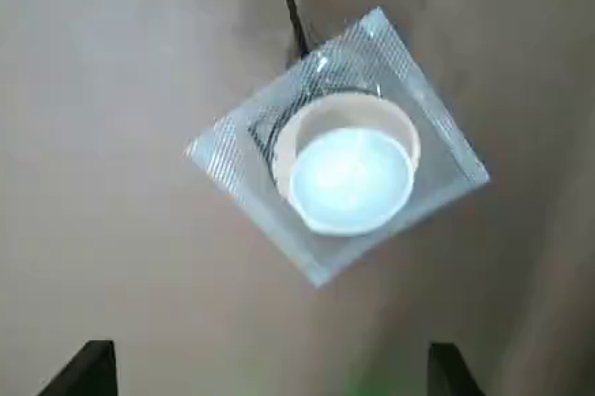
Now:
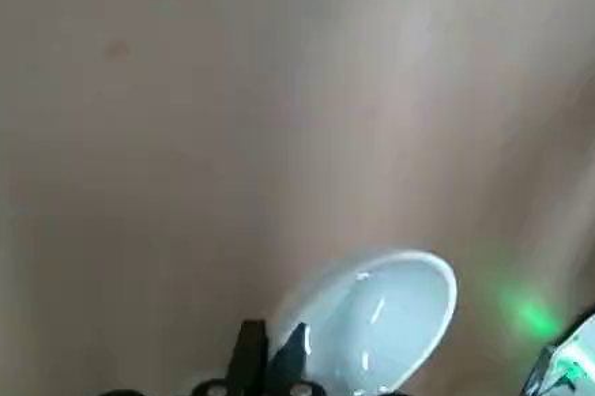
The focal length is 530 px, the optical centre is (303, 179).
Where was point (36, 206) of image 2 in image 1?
[550, 148]
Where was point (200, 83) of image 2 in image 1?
out of view
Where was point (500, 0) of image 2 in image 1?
out of view
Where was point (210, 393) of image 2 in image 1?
on the gripper
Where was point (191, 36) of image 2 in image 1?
out of view
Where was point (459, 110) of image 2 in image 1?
out of view
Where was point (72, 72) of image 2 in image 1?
out of view
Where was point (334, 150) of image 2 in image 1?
out of view
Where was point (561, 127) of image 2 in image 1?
out of view
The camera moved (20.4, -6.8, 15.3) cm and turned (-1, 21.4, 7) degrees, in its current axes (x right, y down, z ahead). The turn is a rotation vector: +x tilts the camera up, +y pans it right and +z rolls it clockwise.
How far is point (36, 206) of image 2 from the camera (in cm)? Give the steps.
Match in image 1: (550, 148)
Lens distortion: small
Corrected for the turn = (550, 148) rotated by (1, -21.4, -7) degrees = (331, 126)
Disparity in x = 331 - 36 = 295 px
Pixels from centre = 331 - 303 = 28 px
Depth = (focal length × move right - pixels from centre × move ahead) / disparity = (530 × 20.4 - 28 × 15.3) / 295 = (10812 - 428.4) / 295 = 10383.6 / 295 = 35.2 cm
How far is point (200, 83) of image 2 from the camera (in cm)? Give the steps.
Match in image 1: out of view, so can't triangulate
Depth ≈ 35.8 cm
